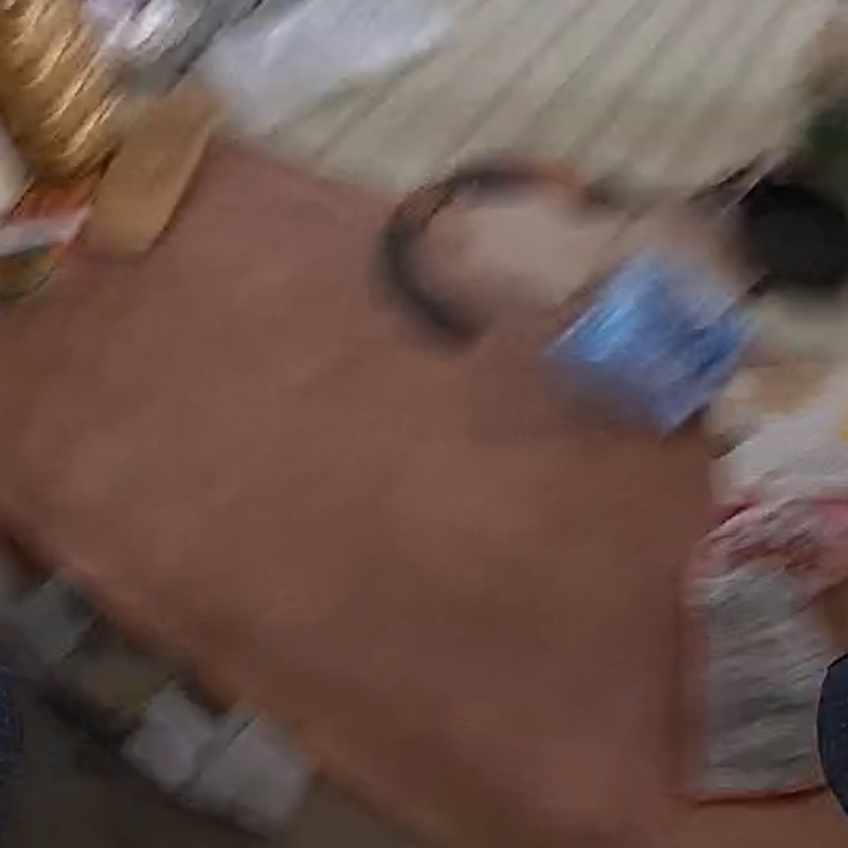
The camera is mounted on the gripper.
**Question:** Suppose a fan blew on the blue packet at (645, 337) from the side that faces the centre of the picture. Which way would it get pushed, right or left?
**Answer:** right

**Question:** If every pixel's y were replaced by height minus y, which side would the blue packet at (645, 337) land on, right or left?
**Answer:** right

